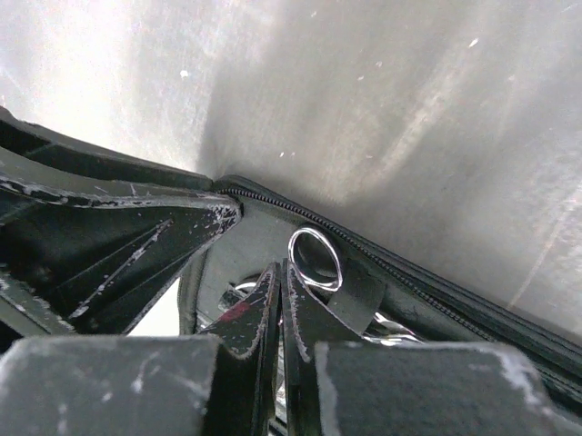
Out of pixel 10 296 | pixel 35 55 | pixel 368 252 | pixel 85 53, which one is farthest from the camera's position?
pixel 35 55

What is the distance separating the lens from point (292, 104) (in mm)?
145

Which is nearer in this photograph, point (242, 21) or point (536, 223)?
point (536, 223)

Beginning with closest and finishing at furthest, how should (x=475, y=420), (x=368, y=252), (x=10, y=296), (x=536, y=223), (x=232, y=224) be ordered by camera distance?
(x=475, y=420) → (x=10, y=296) → (x=536, y=223) → (x=368, y=252) → (x=232, y=224)

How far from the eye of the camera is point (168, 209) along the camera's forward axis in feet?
0.436

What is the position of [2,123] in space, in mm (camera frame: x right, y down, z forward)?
(-93, -32, 114)

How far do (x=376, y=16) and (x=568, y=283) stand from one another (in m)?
0.110

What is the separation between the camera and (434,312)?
13.7cm

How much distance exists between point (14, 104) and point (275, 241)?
0.225 m

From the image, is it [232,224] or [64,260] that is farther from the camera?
[232,224]

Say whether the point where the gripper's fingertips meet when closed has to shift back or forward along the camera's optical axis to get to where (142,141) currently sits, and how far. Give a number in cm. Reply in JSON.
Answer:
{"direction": "forward", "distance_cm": 4.7}

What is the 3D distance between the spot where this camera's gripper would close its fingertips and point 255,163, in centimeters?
5.0

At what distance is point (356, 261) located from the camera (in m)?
0.149

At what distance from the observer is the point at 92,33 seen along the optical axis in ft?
0.621

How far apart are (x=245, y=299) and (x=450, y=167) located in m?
0.083

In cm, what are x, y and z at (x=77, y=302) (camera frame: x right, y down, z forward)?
(-7.1, 2.7, 11.7)

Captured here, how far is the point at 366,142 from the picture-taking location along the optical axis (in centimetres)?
13.5

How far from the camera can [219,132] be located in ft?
0.551

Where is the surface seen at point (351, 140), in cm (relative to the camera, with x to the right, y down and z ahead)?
(2.3, -3.1, 13.8)

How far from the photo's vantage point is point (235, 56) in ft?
0.497

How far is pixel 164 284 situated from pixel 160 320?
115 mm

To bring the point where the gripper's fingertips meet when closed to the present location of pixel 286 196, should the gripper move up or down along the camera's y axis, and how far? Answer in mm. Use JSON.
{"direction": "up", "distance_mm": 31}

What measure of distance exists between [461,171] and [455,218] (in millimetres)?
17

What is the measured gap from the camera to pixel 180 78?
17.0 cm

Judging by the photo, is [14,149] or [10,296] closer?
[10,296]

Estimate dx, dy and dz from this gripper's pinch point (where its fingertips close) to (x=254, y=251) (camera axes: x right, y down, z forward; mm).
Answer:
(-15, -5, 30)

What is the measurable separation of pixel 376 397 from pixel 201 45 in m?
0.165
